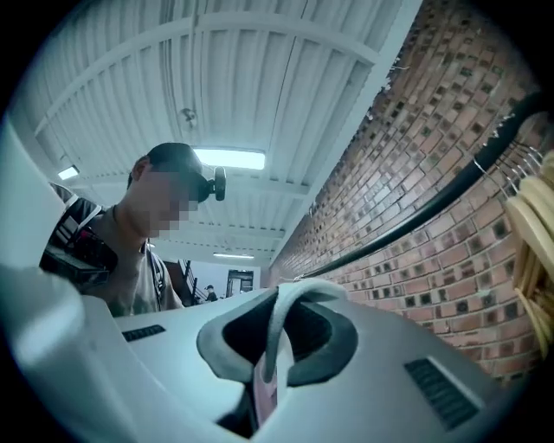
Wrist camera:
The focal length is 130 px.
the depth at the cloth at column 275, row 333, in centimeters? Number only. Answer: 7.6
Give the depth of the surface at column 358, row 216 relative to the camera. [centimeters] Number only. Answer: 78.8
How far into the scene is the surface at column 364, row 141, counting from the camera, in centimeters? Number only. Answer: 72.3
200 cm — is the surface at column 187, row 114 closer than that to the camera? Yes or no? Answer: Yes
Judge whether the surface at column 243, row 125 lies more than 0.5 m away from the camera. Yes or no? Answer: Yes
